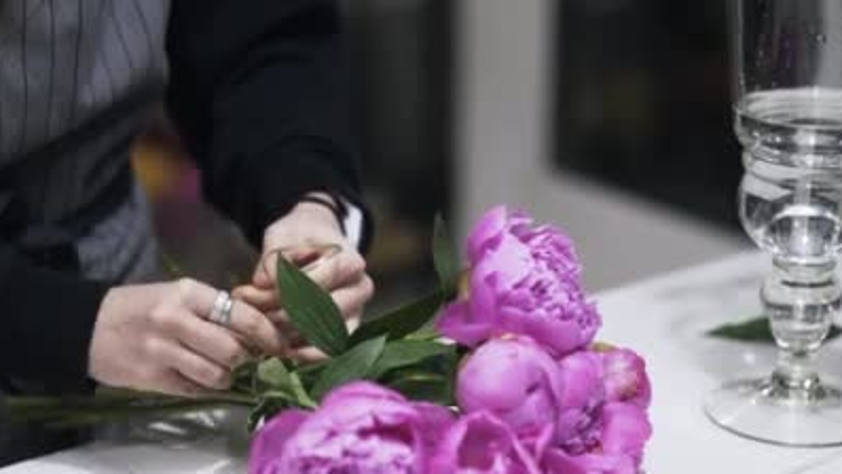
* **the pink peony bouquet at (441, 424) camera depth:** 4.5 feet
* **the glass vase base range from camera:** 5.4 feet
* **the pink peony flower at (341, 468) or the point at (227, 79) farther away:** the point at (227, 79)
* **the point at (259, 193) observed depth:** 5.9 feet
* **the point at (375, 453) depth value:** 4.4 feet
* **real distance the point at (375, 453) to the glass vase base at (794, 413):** 1.3 feet
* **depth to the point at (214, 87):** 6.1 feet
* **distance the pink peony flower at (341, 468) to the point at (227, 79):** 1.9 feet
